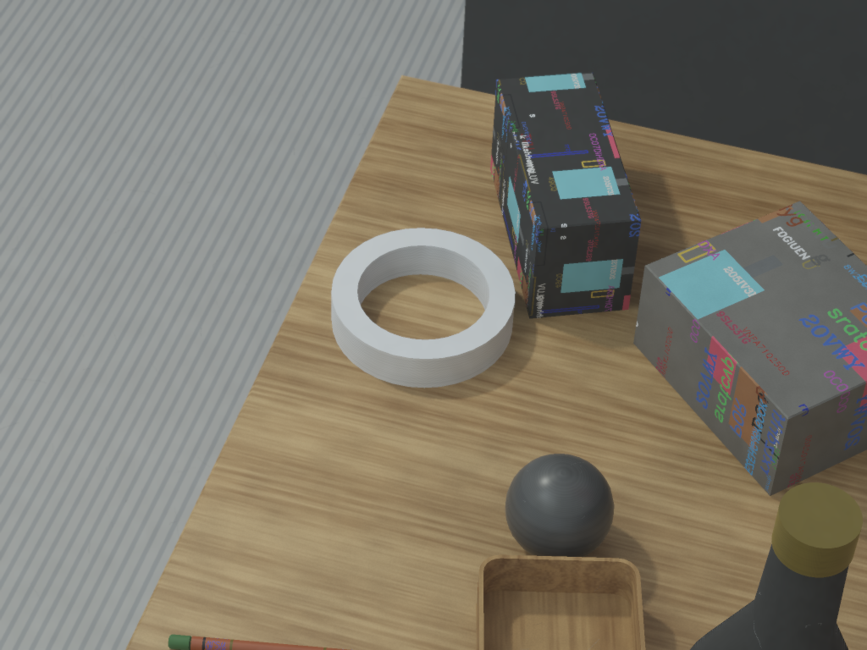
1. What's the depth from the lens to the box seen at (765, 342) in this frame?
113.8 cm.
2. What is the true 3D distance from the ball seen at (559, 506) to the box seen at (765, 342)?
15.6 cm.
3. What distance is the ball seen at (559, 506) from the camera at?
107.3 cm.
